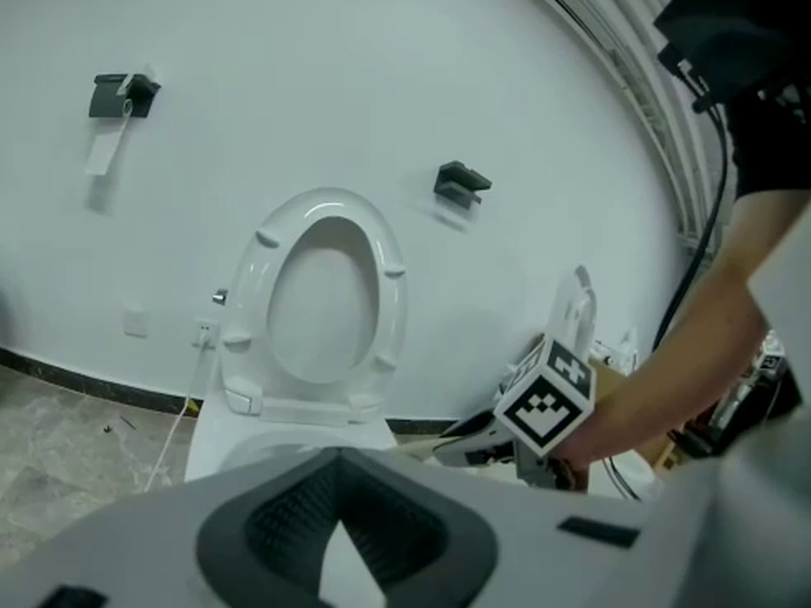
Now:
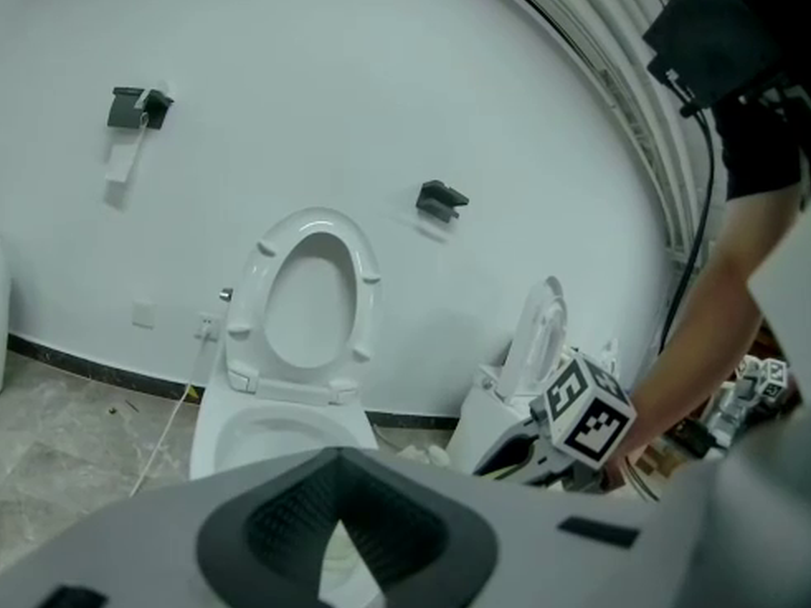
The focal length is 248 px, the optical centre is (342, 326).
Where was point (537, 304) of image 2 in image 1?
[569, 297]
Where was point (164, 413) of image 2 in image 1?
[162, 430]
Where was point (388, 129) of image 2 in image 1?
[400, 107]
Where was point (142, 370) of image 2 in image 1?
[138, 383]
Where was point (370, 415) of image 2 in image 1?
[391, 424]
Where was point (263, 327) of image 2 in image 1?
[266, 335]
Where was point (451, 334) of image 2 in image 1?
[474, 332]
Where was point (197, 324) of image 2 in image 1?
[194, 331]
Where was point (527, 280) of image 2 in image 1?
[556, 270]
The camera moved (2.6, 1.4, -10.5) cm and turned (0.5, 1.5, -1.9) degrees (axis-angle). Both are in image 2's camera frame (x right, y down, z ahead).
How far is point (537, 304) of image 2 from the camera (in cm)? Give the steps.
Match in image 1: (569, 297)
Lens distortion: too large to triangulate
Estimated depth ~ 83.6 cm
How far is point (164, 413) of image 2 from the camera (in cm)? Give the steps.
Match in image 1: (162, 430)
Lens distortion: too large to triangulate
Estimated depth ~ 82.0 cm
